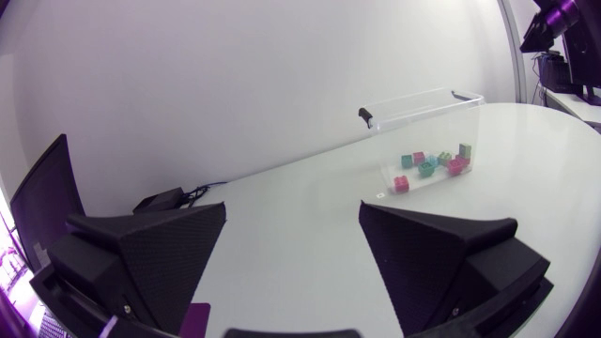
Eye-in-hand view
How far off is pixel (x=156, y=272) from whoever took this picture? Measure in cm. Depth: 4.8 centimeters.
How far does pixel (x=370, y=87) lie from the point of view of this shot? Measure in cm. The depth is 74.9 centimeters.
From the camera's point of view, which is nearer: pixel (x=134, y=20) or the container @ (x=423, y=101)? Pretty sure it's the container @ (x=423, y=101).
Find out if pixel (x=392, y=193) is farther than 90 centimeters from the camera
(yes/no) No.
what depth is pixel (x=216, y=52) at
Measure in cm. Its depth is about 67.1 centimeters.
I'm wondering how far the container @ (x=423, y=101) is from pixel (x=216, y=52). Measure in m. approx 0.690 meters
